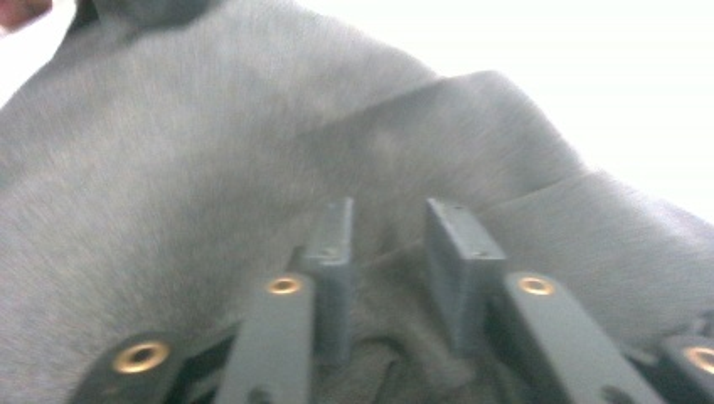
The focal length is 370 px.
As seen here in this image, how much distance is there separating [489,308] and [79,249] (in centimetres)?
12.3

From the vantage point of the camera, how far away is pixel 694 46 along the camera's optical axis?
0.748 ft

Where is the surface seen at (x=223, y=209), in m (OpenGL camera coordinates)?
(-0.046, -0.003, -0.126)

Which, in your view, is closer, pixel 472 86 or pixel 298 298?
pixel 298 298

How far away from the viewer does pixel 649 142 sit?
0.20 meters

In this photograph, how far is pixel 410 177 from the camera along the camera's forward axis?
0.446 ft

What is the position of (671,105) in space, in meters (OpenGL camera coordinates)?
(0.182, 0.056, -0.210)

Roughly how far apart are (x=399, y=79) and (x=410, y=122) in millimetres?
26

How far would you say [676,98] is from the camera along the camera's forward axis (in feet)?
0.69

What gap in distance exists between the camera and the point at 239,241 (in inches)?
4.71

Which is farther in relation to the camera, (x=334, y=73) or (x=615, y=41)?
(x=615, y=41)

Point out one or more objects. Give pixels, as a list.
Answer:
- garment [209, 152]

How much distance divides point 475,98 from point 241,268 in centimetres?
11.9

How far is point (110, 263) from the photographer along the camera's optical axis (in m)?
0.11

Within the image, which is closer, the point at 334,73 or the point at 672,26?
the point at 334,73

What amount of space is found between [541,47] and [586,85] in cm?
3.8

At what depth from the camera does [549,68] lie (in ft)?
0.74

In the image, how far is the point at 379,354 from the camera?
0.309 ft
